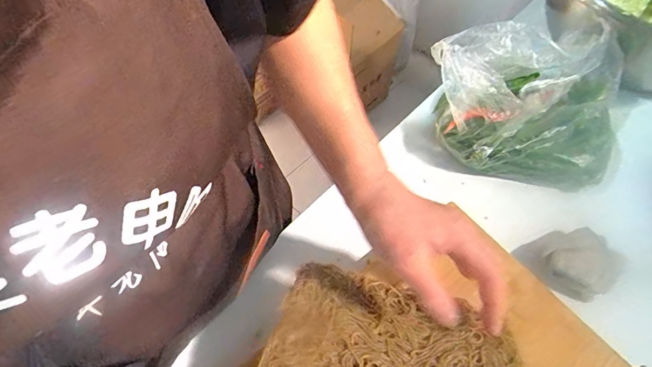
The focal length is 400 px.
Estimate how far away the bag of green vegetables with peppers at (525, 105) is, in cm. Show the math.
Opposite edges: (432, 56), (621, 56)
True span ≈ 26.9 cm
Span in the image = 621 − 432 = 189 px
Depth = focal length × true span ÷ span in the image = 400 × 26.9 ÷ 189 = 56.9 cm
